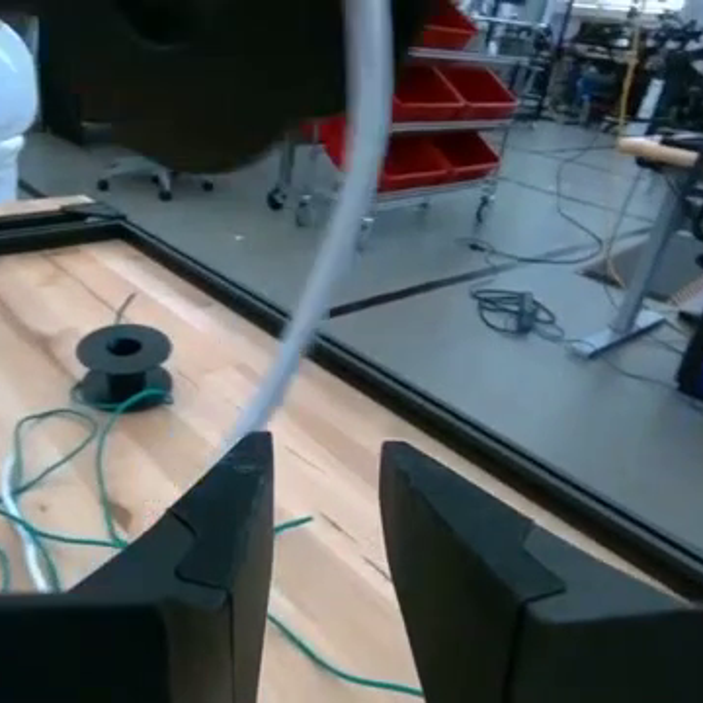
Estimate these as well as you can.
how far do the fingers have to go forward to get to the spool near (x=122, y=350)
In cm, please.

Something like 34.0cm.

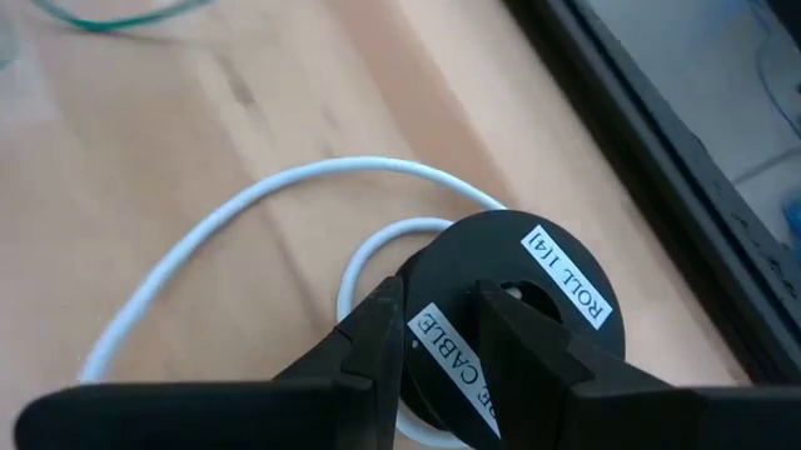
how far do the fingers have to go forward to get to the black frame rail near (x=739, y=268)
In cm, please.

Something like 4.5cm.

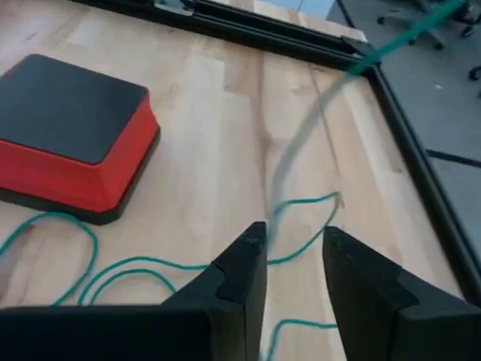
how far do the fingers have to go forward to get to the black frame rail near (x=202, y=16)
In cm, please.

Something like 40.4cm.

